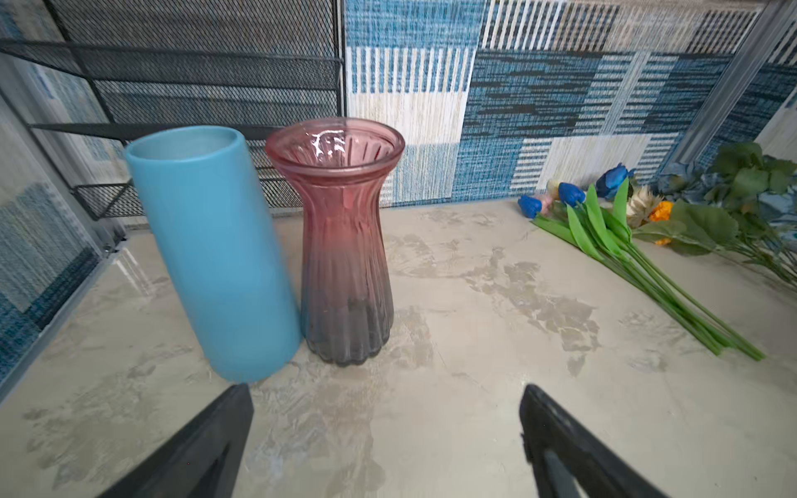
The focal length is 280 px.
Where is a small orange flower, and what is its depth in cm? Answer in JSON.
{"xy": [660, 215], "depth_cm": 48.0}
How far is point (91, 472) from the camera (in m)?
0.227
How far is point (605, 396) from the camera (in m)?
0.285
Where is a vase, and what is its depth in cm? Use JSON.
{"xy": [336, 156], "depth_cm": 24.3}
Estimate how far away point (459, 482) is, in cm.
23.0
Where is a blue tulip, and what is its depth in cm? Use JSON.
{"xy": [571, 194], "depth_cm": 48.4}
